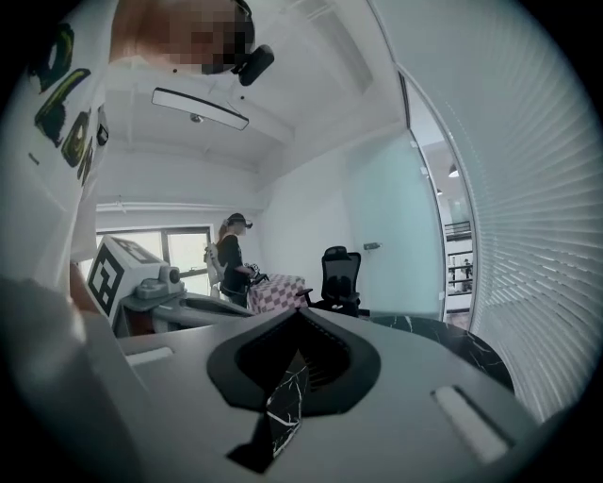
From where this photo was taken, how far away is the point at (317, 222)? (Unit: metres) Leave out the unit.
2.21
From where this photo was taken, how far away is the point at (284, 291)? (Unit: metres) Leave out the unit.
1.55
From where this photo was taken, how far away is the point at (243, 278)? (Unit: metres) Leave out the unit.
1.40
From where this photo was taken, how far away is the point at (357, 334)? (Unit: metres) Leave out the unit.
0.06
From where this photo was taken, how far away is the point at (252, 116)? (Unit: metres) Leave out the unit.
1.82
